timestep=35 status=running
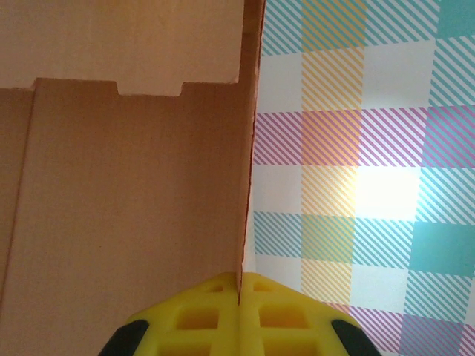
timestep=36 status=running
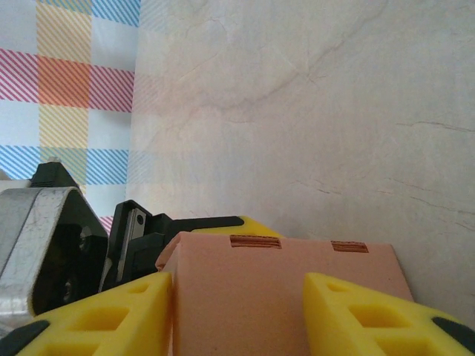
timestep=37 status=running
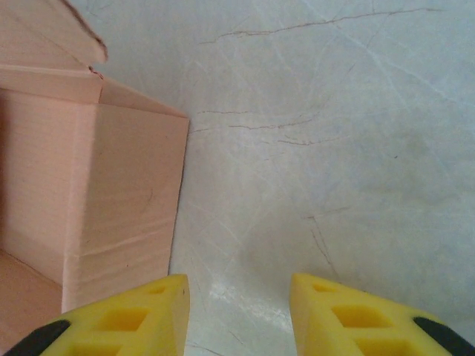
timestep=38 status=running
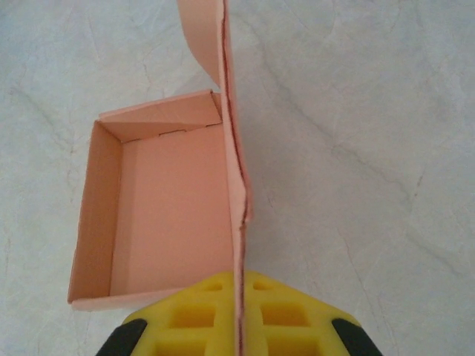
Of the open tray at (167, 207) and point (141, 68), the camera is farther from point (141, 68).
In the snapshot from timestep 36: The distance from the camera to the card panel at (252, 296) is 9 cm.
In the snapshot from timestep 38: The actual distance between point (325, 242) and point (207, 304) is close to 17 cm.
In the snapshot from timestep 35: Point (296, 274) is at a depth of 54 cm.
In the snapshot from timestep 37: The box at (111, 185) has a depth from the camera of 8 cm.
